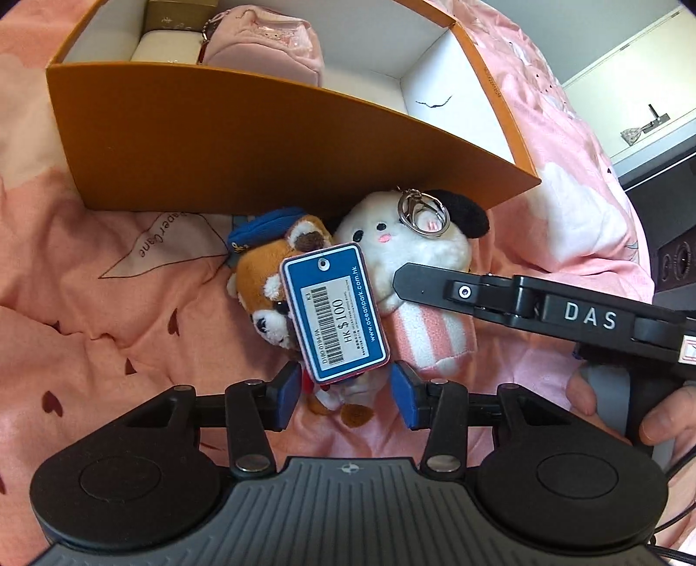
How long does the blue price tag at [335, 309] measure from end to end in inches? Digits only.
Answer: 2.4
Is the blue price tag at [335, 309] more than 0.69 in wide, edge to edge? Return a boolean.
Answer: True
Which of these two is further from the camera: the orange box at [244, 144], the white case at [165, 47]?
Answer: white case
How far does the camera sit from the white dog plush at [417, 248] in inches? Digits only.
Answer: 6.6
